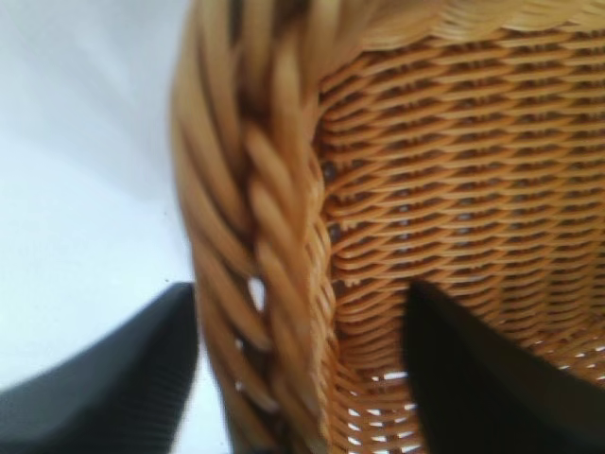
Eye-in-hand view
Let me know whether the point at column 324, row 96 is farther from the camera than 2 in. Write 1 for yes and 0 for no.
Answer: 1
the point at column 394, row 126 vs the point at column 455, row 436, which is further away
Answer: the point at column 394, row 126
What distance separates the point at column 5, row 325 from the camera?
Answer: 6.1 in
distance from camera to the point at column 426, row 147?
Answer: 5.9 in
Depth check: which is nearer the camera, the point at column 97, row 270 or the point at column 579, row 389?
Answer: the point at column 579, row 389
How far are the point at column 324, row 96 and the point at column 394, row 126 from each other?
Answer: 0.9 in
